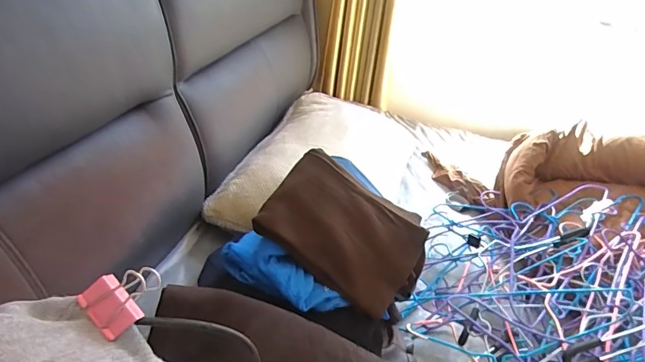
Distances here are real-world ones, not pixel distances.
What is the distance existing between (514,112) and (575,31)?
475mm

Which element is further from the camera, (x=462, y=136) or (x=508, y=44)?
(x=508, y=44)

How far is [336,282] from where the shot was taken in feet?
2.202

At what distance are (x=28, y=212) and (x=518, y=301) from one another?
0.830 meters

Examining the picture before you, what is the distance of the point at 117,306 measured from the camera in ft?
0.770

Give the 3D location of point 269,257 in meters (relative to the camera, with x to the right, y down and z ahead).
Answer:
(-0.083, 0.119, 0.642)

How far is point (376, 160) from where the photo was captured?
1204 mm

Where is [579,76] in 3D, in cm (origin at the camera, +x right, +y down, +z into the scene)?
(110.9, -45.0, 177.2)

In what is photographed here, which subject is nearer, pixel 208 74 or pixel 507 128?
pixel 208 74

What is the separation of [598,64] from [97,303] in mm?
2028

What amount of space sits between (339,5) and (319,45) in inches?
6.09

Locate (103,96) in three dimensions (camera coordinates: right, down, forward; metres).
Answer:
(-0.335, -0.129, 0.629)

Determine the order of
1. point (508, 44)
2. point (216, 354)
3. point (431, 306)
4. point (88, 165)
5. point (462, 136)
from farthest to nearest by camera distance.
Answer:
point (508, 44) → point (462, 136) → point (431, 306) → point (88, 165) → point (216, 354)

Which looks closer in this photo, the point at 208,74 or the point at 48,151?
the point at 48,151

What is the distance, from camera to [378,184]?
1.147 metres

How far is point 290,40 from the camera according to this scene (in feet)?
4.455

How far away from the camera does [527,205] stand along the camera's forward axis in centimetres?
95.8

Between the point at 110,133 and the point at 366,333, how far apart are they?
51.5 cm

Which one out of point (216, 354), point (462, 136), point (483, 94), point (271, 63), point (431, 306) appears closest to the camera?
point (216, 354)

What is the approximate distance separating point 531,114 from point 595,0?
0.564 m

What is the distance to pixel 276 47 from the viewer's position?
1.265 metres

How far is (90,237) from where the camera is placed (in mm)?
595

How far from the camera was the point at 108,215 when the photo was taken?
613 mm
